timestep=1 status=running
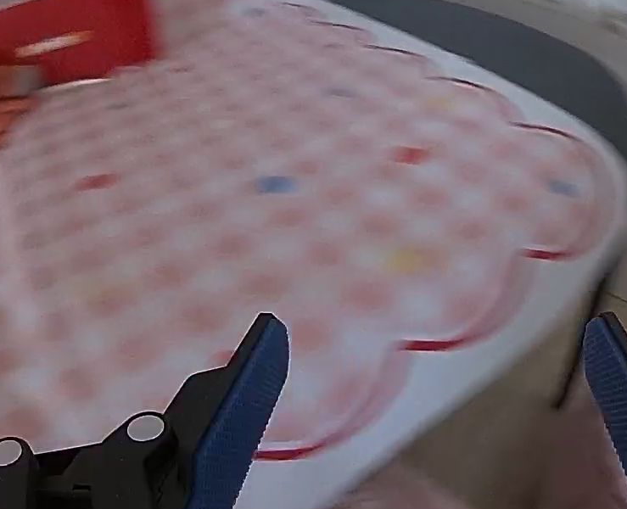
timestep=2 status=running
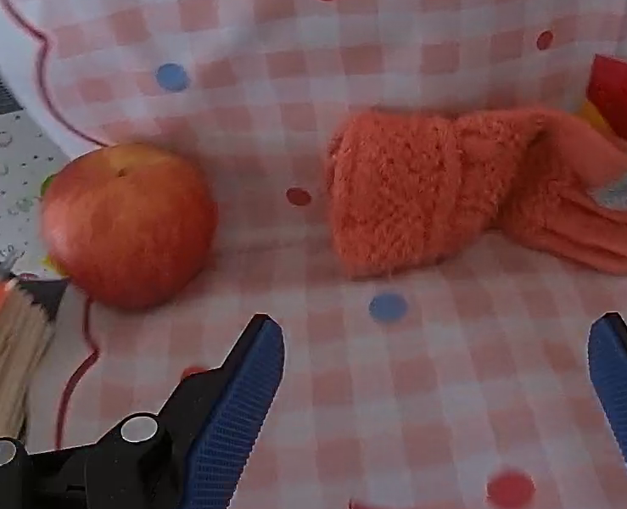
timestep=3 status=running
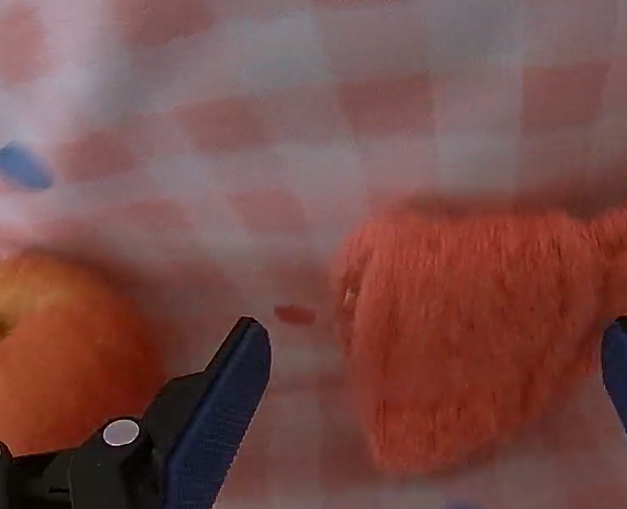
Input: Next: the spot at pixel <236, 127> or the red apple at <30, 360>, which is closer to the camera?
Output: spot at pixel <236, 127>
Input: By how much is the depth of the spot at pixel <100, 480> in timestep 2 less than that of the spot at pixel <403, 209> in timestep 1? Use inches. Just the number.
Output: 6.9
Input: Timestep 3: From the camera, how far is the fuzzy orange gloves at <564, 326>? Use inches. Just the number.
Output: 3.9
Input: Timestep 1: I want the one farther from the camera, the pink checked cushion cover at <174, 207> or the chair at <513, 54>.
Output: chair
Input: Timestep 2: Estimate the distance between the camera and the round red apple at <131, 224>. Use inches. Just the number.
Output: 8.1
